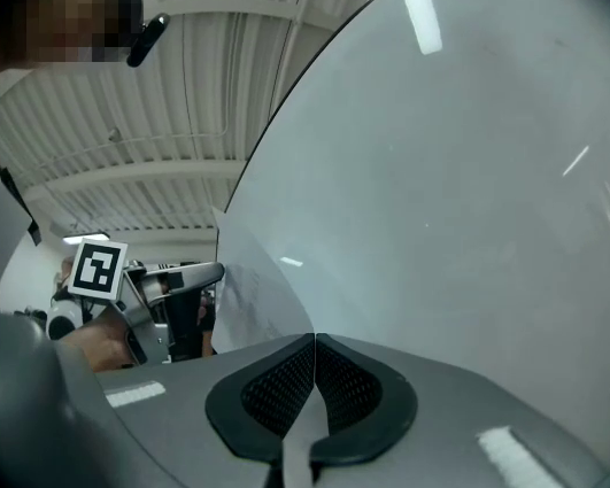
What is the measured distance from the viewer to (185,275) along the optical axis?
0.203 metres

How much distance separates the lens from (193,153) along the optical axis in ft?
5.466

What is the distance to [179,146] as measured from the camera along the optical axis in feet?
5.034

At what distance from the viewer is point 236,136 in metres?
1.591

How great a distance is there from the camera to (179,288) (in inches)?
7.58

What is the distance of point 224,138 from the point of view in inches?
62.60

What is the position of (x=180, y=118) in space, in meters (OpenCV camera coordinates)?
(-1.189, -1.198, 1.262)

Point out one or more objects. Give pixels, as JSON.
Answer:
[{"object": "whiteboard", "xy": [463, 165]}]

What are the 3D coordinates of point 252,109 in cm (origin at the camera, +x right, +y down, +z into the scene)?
(-49.9, -124.6, 136.0)

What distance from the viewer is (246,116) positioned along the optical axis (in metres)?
1.416

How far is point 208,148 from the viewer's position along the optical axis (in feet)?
5.441
